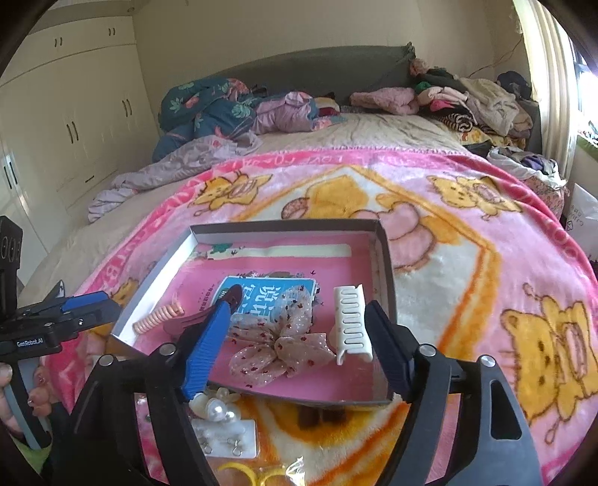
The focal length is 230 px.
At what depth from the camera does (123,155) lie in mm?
1834

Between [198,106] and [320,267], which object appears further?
[198,106]

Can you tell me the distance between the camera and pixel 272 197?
1.541 feet

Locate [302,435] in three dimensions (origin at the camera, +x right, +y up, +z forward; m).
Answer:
(0.004, -0.159, 0.144)

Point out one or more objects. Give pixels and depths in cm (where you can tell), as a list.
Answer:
- sheer spotted bow [284,337]: 18.5 cm
- pearl clip [215,406]: 13.6 cm
- shallow box [284,225]: 32.5 cm
- earring card [228,437]: 13.7 cm
- dark maroon hair clip [234,295]: 24.8 cm
- orange coil hair tie [159,318]

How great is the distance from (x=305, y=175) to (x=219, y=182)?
246 millimetres

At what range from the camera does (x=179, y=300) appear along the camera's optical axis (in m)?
0.27

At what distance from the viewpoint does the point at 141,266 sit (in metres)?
0.35

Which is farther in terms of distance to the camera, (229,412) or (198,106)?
(198,106)

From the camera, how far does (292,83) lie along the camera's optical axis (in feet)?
5.27

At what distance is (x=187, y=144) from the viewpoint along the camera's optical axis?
0.95 m

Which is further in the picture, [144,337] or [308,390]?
[144,337]

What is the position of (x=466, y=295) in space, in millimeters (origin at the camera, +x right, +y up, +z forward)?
(194, -56, 206)

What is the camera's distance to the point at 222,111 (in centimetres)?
108.7

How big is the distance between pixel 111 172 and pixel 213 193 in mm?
2172

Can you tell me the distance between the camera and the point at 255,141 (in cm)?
98.4

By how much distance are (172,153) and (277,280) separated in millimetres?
1059

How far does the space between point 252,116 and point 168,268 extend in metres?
1.13
